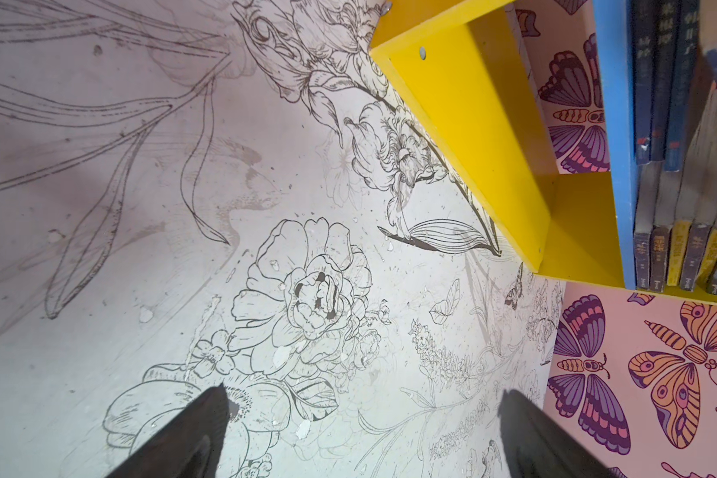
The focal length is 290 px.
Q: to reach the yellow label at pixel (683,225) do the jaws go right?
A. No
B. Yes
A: B. Yes
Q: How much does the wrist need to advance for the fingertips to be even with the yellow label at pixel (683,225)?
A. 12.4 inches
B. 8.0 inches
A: B. 8.0 inches
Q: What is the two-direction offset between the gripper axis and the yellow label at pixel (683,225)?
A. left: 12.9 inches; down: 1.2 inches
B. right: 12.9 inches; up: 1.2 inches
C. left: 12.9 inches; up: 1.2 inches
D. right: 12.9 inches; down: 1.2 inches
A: D. right: 12.9 inches; down: 1.2 inches
